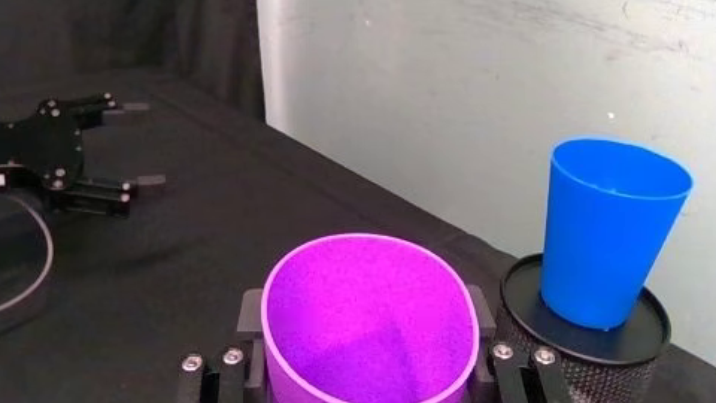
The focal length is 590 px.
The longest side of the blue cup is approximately 9.5 cm.
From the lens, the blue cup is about 25.4 cm away.
